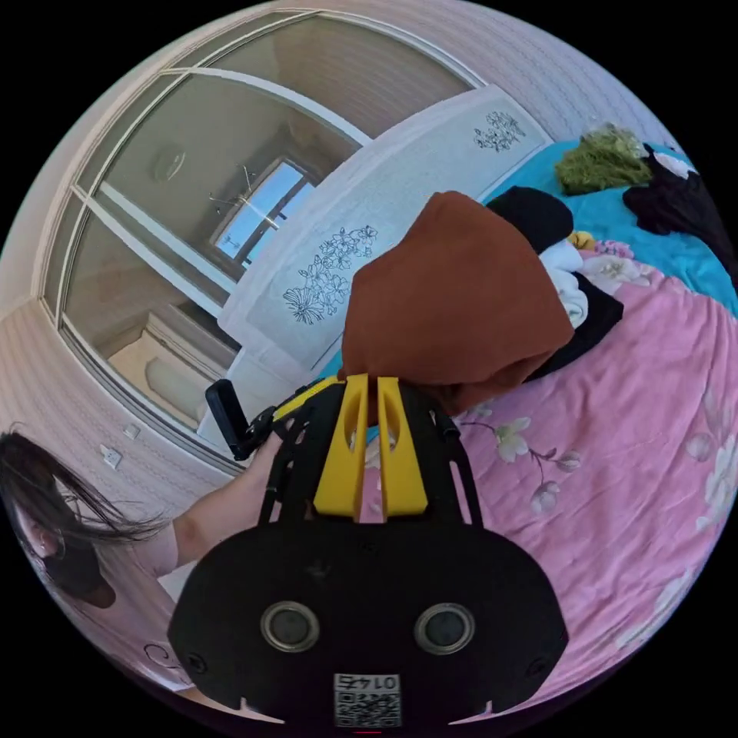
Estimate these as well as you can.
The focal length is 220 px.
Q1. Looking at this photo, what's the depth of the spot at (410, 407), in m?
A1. Looks like 0.09 metres.

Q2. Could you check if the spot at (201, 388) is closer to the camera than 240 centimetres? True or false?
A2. True.

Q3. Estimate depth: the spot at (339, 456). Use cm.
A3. Depth: 7 centimetres.

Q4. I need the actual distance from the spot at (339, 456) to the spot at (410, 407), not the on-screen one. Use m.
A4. About 0.04 metres.

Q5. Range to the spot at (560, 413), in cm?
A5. It's about 19 centimetres away.

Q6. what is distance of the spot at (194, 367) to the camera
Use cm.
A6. 171 centimetres or so.

